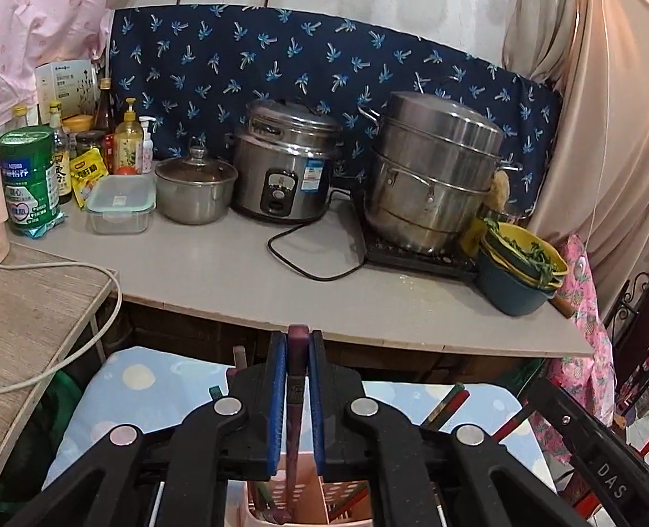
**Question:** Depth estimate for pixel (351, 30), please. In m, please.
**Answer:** Around 0.770 meters

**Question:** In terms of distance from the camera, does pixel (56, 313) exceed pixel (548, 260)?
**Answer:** No

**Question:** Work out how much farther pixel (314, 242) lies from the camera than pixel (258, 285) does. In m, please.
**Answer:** Around 0.178 meters

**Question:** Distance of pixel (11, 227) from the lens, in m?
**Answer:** Around 0.477 meters

